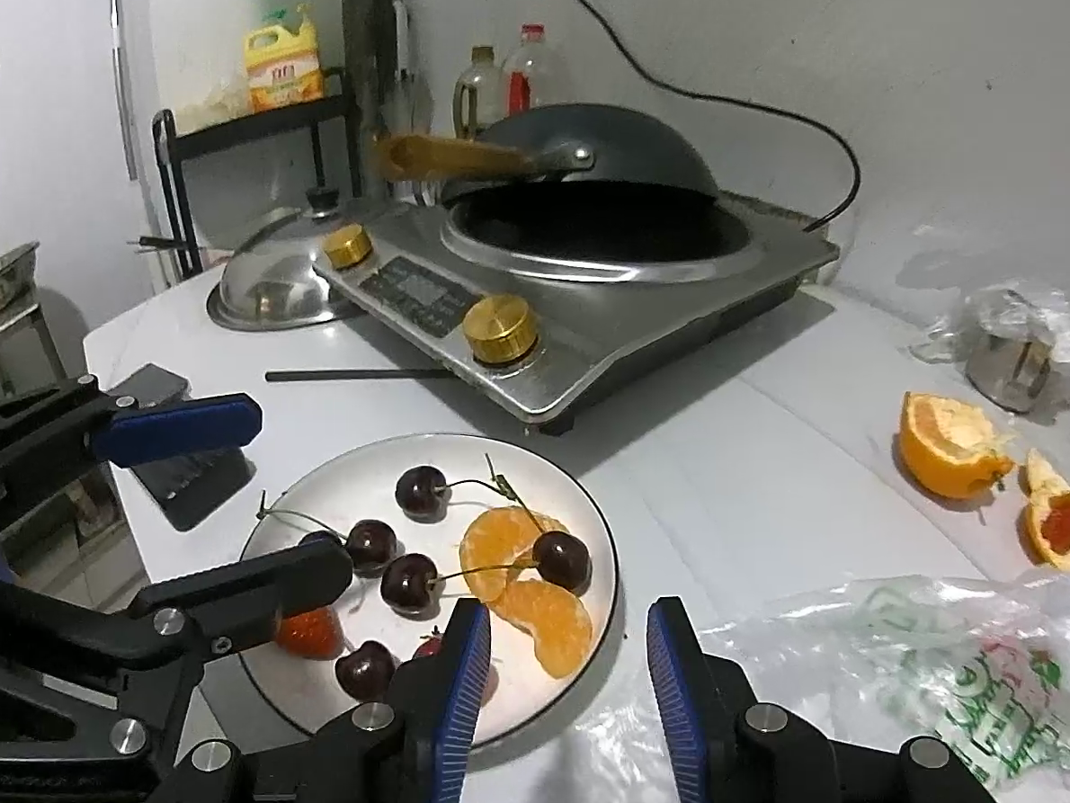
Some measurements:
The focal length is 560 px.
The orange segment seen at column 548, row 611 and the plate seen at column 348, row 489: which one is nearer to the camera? The orange segment.
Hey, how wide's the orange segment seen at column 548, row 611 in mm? 25 millimeters.
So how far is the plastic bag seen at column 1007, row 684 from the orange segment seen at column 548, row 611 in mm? 246 millimeters.
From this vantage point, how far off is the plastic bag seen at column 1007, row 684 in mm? 206 millimeters.
